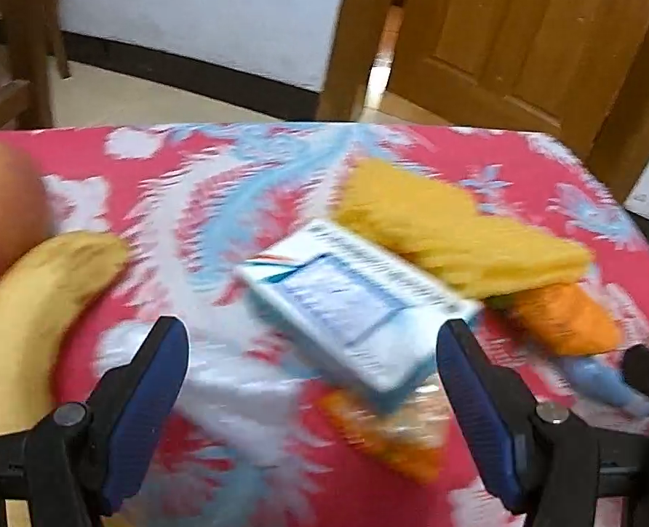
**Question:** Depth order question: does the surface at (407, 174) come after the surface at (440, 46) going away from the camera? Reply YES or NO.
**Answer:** NO.

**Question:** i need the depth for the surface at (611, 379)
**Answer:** Roughly 7.2in.

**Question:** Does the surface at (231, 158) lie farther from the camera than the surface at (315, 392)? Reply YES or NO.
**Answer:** YES.

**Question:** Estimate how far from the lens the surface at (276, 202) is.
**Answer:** Roughly 9.9in.

